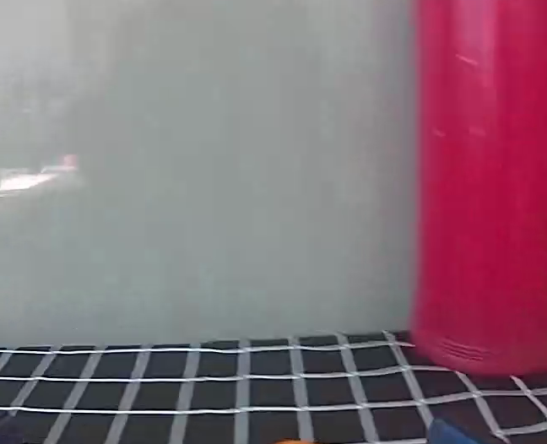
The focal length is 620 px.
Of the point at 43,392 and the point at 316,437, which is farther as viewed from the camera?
the point at 43,392

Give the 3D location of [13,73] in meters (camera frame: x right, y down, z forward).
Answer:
(-0.213, -0.127, 0.481)

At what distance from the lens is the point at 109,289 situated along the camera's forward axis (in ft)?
1.693

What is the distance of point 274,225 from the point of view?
51.2 centimetres

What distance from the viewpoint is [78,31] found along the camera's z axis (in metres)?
0.477

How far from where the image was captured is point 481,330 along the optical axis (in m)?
0.415

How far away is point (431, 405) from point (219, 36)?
317 mm

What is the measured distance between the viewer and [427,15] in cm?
41.3

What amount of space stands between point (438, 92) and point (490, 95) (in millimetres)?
38

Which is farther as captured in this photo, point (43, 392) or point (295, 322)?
point (295, 322)

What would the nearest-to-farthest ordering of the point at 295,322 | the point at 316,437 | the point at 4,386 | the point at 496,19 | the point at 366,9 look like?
the point at 316,437 → the point at 496,19 → the point at 4,386 → the point at 366,9 → the point at 295,322

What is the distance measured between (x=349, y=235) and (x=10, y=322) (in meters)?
0.305

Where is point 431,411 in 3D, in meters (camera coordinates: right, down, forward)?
(0.100, 0.116, 0.371)

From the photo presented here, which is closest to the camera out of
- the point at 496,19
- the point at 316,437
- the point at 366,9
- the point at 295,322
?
the point at 316,437

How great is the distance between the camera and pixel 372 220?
1.686 feet

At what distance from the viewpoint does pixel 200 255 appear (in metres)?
0.514

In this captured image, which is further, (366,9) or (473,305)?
(366,9)

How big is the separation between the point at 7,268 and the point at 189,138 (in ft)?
0.640

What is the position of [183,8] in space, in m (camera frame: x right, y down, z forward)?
(-0.069, -0.171, 0.478)

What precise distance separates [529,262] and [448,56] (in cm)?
14.9

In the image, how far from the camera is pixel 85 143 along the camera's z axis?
19.46 inches

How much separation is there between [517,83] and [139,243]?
318 millimetres

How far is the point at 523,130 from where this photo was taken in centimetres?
39.0
